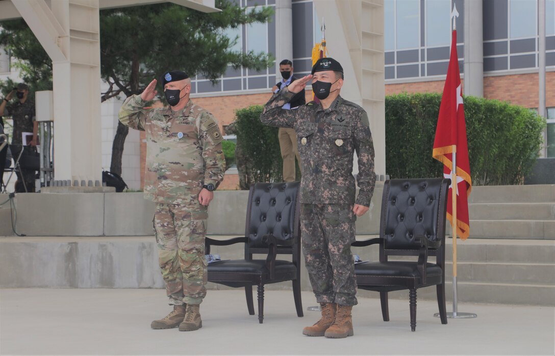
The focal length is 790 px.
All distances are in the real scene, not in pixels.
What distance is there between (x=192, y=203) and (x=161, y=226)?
1.02 ft

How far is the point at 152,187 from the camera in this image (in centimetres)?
600

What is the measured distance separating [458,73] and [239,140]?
19.5ft

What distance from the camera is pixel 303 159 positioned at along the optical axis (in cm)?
577

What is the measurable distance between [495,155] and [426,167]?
1.22m

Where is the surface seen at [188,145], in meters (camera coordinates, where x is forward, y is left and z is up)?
(5.98, 0.67, 0.25)

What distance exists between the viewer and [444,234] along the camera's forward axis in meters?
6.24

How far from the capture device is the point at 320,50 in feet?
26.6

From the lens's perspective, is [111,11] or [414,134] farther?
[111,11]

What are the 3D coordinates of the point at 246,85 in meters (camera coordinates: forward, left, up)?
(29.22, 1.16, 3.41)

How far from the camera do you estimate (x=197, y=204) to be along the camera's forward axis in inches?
234

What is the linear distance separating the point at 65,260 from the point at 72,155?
1.98 metres

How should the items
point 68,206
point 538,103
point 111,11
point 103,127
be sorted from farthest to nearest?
point 103,127 > point 538,103 > point 111,11 > point 68,206

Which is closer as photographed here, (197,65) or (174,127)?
(174,127)

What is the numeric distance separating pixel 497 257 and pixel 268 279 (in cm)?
258

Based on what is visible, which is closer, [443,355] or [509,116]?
[443,355]

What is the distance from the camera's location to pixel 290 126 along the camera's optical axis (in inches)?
234

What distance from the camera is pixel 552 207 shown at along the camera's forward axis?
8734 mm

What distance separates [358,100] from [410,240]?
426cm

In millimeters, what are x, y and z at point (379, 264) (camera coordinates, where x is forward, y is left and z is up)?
(6047, -784, -662)

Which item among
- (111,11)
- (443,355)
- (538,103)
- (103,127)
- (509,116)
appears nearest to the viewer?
(443,355)

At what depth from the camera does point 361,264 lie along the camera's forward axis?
6.09m

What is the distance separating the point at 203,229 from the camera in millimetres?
5988
